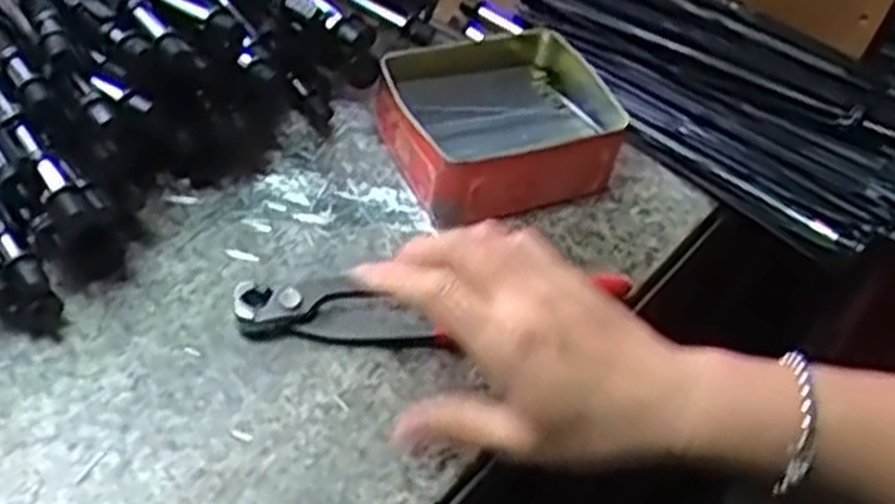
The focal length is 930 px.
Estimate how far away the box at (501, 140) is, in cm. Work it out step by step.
Edge pixels: (384, 145), (622, 107)
True size ≈ 13.8 cm
Size in pixels = √((622 - 384)² + (145 - 107)²) = 241 px
Distance = focal length × true size / size in pixels = 930 × 13.8 / 241 = 53.3 cm
